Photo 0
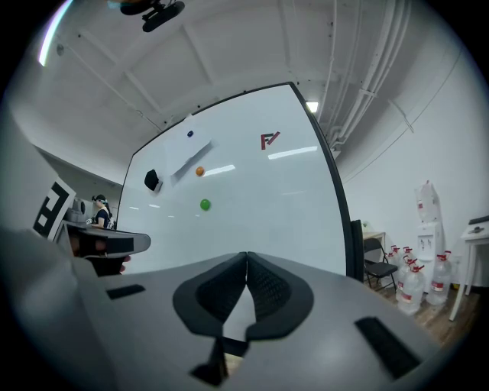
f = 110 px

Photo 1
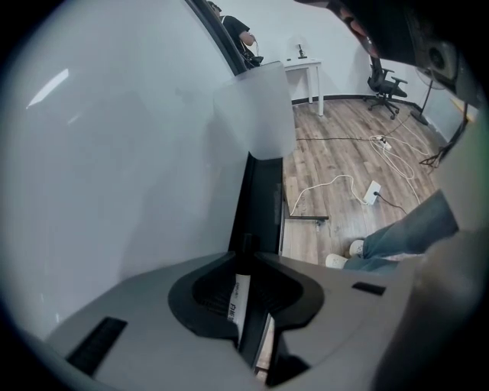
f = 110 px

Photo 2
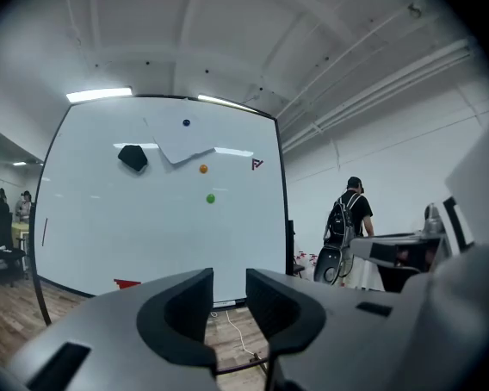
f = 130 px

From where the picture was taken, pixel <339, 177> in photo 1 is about 84.8 centimetres away.
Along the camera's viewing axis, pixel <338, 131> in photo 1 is 104.2 centimetres out.
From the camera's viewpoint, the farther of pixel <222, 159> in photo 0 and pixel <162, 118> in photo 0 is pixel <162, 118> in photo 0.
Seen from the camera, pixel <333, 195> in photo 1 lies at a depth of 81.7 centimetres.
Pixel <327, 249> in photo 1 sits 69.3 centimetres from the camera.
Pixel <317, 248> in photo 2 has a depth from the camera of 242.3 centimetres.
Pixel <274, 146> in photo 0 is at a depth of 30.6 centimetres.
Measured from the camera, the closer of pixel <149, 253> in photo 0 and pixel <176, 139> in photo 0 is pixel <149, 253> in photo 0.
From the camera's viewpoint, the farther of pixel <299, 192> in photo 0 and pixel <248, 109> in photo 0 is pixel <248, 109> in photo 0.
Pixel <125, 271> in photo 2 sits 29.5 centimetres from the camera.
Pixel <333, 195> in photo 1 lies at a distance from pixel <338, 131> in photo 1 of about 87.4 centimetres.
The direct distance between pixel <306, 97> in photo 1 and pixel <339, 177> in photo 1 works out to 168.1 centimetres.
